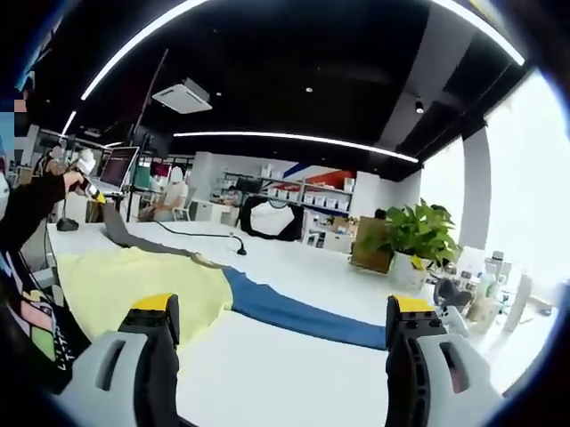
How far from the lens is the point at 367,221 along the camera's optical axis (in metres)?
0.885

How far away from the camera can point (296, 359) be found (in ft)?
0.669

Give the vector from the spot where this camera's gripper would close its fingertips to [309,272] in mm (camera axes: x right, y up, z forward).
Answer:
(83, -161, 518)

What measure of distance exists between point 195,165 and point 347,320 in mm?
7154

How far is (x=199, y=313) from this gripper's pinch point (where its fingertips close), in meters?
0.232

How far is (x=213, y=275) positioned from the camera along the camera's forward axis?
43.0cm

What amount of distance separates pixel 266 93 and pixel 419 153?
11.301 feet

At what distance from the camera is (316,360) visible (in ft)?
0.672

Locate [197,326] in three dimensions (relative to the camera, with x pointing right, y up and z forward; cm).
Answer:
(-12.8, -17.2, 22.1)

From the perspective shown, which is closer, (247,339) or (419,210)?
(247,339)

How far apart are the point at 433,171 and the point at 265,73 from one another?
144.46 inches

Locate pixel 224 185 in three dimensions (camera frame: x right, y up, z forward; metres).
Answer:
(-1.919, 0.887, 5.940)

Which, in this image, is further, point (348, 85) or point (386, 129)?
point (386, 129)

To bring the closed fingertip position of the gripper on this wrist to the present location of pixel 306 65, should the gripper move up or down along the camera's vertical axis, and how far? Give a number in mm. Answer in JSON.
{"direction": "up", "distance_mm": 2033}

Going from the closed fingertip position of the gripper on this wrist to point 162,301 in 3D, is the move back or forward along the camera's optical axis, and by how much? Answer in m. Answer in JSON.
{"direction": "back", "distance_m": 0.050}

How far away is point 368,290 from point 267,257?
1.337ft

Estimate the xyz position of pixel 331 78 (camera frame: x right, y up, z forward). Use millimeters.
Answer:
(685, 1890, 2094)

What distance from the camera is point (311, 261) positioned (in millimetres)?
799

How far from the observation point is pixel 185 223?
102.1 centimetres

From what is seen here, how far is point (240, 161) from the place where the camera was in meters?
6.056

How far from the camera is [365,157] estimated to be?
15.621ft

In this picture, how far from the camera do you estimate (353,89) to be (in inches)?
85.71

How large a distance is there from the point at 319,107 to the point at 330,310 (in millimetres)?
3371

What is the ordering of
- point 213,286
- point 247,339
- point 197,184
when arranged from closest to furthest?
point 247,339, point 213,286, point 197,184

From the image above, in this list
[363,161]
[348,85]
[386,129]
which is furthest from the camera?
[363,161]

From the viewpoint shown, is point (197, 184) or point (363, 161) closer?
point (363, 161)

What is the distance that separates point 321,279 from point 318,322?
282 millimetres
